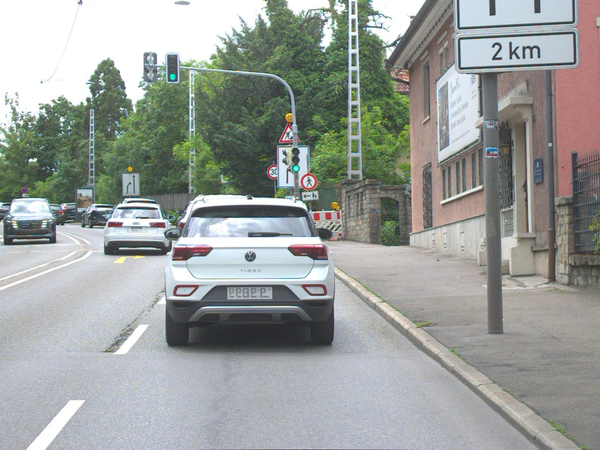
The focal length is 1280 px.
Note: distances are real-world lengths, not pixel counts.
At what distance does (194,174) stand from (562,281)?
59.4m

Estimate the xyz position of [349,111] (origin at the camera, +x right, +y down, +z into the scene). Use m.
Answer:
(2.13, -4.83, 54.91)

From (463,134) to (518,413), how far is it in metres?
22.0

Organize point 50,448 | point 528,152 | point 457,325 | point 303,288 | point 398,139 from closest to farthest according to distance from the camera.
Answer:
point 50,448
point 303,288
point 457,325
point 528,152
point 398,139

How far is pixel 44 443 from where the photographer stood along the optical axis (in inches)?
316

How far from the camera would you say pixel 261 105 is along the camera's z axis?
5760 cm

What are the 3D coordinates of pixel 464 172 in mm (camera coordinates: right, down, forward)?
(3899, -1247, 30537)

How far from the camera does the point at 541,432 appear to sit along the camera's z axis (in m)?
7.93

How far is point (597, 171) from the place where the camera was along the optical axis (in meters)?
18.9

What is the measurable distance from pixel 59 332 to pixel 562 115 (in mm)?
9295

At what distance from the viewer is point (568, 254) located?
20178 millimetres

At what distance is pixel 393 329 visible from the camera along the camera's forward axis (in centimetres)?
1531

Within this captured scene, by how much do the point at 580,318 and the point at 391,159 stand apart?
35.2 m

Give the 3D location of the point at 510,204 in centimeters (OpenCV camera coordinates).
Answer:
(410, -39, 2501)

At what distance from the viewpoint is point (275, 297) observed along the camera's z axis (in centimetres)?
1239

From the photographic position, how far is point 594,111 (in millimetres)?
20234

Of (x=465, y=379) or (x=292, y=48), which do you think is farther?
(x=292, y=48)

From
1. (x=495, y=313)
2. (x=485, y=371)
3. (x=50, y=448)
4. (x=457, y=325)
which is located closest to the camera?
(x=50, y=448)

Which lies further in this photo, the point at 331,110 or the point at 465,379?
the point at 331,110

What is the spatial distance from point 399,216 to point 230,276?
3650 centimetres

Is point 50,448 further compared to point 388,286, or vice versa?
point 388,286

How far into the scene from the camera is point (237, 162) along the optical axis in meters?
68.0

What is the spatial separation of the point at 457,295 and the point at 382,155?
107ft
